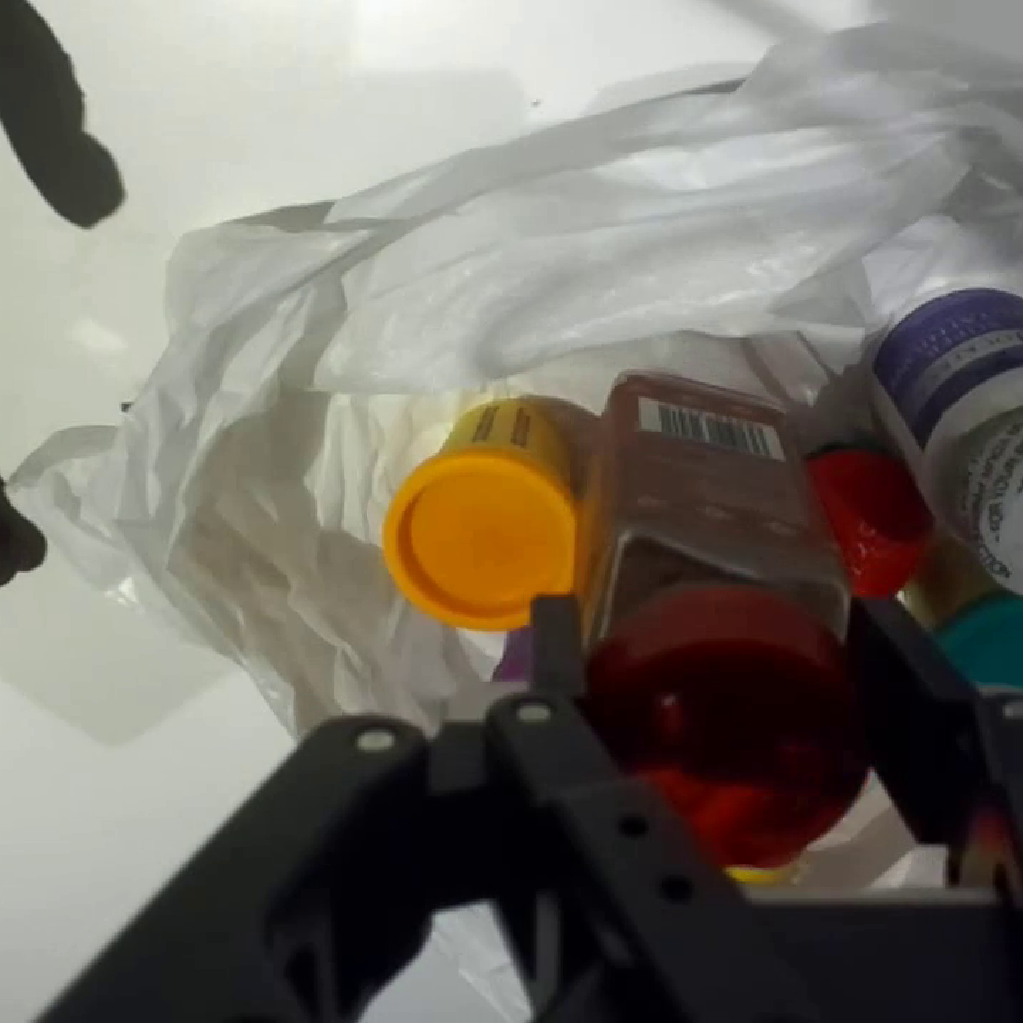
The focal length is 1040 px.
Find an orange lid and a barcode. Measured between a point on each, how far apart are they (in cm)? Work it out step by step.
Orange lid: at (483, 506), depth ~ 26.1 cm
Barcode: at (723, 431), depth ~ 20.9 cm
Gap in the image plane ~ 5.2 cm
Depth gap = 26.1 - 20.9 = 5.2 cm
Total distance = sqrt(gap in the image plane**2 + depth gap**2) = sqrt(5.2**2 + 5.2**2) = 7.4 cm
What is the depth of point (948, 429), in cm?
22.2
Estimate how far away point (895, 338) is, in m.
0.252
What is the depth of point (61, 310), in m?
0.303
